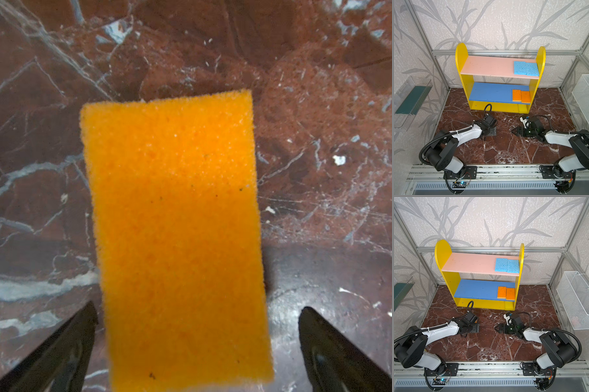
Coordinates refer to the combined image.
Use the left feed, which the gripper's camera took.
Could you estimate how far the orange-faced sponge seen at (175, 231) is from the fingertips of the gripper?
3.8 centimeters

